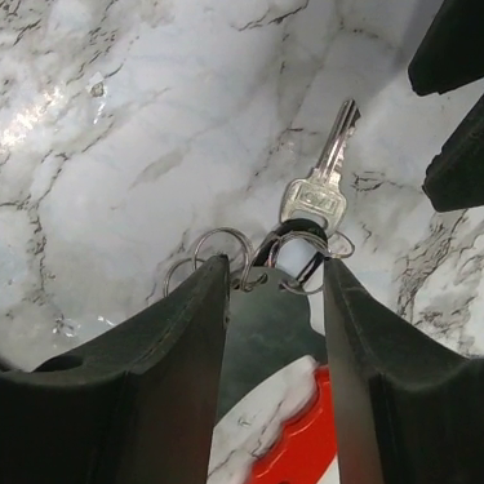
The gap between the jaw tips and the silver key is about 5.0 centimetres.
